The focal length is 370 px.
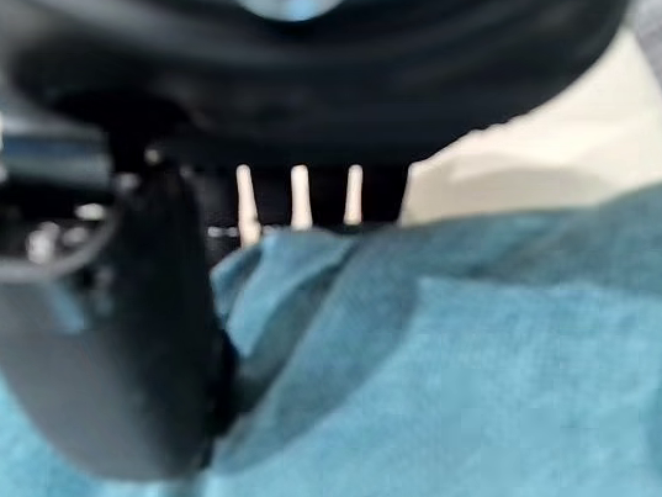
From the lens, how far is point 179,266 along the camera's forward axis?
0.071 meters

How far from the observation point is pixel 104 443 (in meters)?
0.083

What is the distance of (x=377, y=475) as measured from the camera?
10.2 centimetres

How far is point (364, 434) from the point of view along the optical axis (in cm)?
10.4

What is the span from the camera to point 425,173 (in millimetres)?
207

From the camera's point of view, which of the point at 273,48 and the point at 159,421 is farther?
the point at 159,421

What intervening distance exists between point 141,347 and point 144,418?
0.89 inches

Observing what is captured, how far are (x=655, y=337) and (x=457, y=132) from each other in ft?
0.198

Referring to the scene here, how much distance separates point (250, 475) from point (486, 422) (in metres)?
0.068

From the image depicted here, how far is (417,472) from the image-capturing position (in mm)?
99

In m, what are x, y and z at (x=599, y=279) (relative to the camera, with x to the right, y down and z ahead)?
(0.070, 0.008, 0.099)

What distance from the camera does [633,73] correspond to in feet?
0.651

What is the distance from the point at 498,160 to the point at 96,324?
0.621 feet

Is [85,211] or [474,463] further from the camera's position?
[474,463]

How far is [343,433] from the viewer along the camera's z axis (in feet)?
0.346

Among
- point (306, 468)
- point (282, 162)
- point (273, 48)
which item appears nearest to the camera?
point (273, 48)

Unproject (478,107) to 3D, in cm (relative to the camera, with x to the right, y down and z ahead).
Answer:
(2.4, -2.3, 6.1)

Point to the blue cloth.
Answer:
(483,392)
